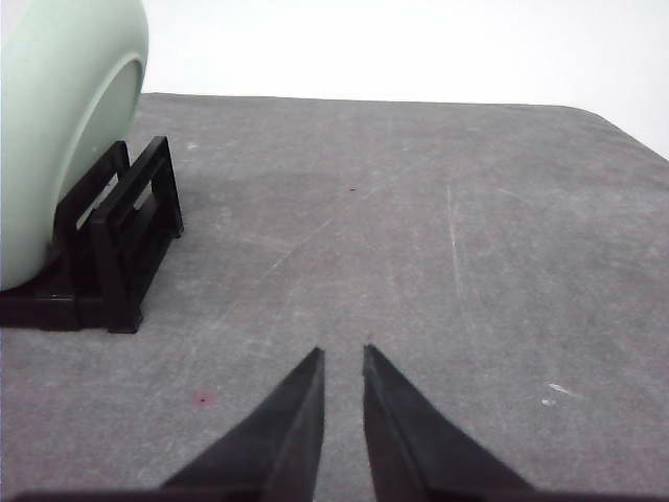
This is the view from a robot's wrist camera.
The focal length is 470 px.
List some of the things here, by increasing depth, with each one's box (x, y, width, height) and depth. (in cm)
light green plate: [0, 0, 147, 290]; 21.0 cm
black rack: [0, 137, 183, 196]; 25.7 cm

